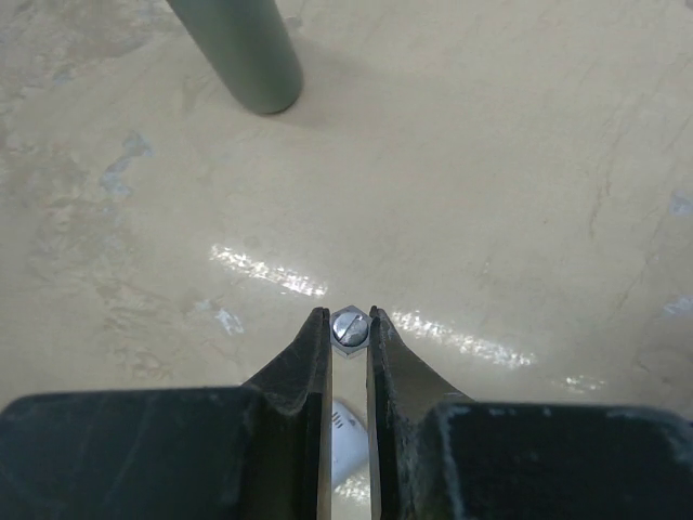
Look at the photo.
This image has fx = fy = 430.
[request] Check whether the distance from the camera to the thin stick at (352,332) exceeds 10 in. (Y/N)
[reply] N
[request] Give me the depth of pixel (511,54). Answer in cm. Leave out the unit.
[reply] 32.8
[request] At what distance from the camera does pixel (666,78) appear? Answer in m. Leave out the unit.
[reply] 0.308
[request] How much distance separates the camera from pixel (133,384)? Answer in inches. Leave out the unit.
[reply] 12.4
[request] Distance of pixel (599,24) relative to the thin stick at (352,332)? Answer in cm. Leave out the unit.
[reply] 34.3
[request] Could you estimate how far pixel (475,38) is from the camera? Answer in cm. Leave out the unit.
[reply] 33.5
